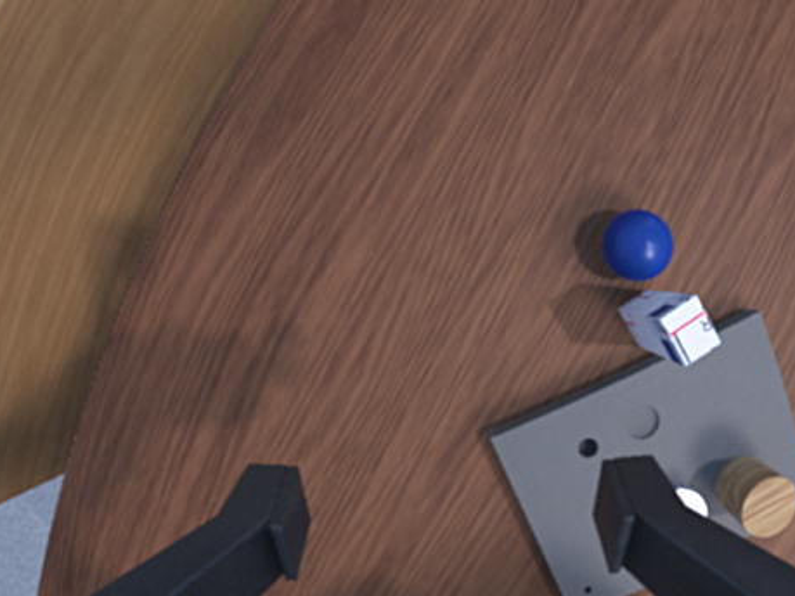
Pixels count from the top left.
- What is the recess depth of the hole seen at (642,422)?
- 0.4 centimetres
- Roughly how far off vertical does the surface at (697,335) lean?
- 90 degrees
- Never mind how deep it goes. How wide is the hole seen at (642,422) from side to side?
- 2.2 centimetres
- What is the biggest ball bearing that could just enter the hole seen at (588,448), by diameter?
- 1.3 centimetres
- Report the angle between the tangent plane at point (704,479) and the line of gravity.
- 90 degrees
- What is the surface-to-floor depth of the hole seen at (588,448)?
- 1.2 centimetres
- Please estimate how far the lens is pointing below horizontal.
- 81 degrees
